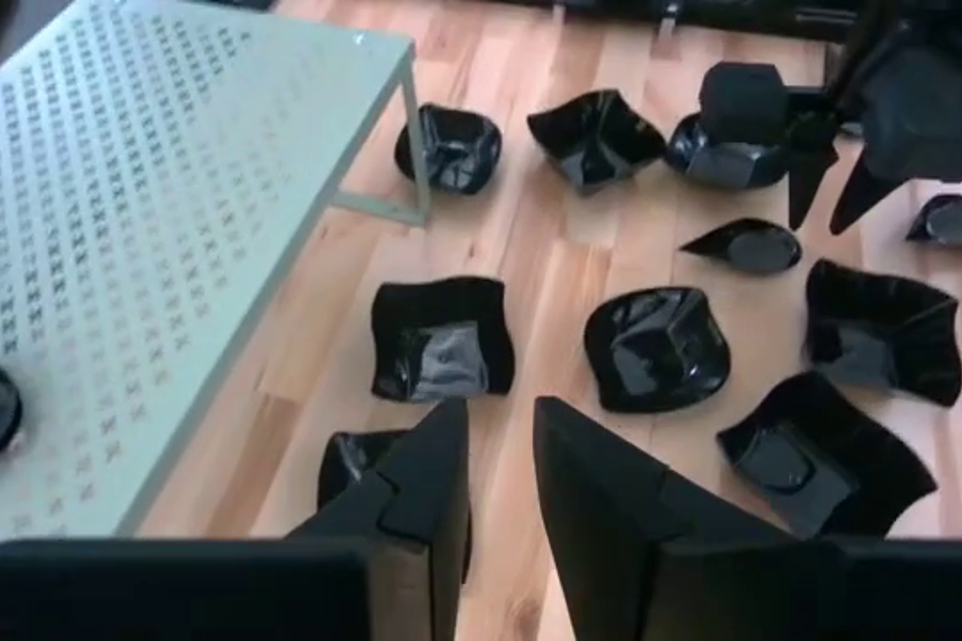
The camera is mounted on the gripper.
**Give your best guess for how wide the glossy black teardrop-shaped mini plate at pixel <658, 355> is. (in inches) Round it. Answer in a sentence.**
From the image, the width of the glossy black teardrop-shaped mini plate at pixel <658, 355> is estimated at 3 in.

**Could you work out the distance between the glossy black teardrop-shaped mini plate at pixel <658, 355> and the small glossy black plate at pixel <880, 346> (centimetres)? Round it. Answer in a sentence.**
In the real scene, the glossy black teardrop-shaped mini plate at pixel <658, 355> and the small glossy black plate at pixel <880, 346> are separated by 14 cm, point to point.

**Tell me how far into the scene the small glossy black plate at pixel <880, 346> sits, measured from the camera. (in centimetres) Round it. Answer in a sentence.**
The estimated depth of the small glossy black plate at pixel <880, 346> from the camera is 37 cm.

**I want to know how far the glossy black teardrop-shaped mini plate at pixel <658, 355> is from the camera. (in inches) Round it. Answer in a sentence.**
In this image, the depth of the glossy black teardrop-shaped mini plate at pixel <658, 355> is roughly 14 in.

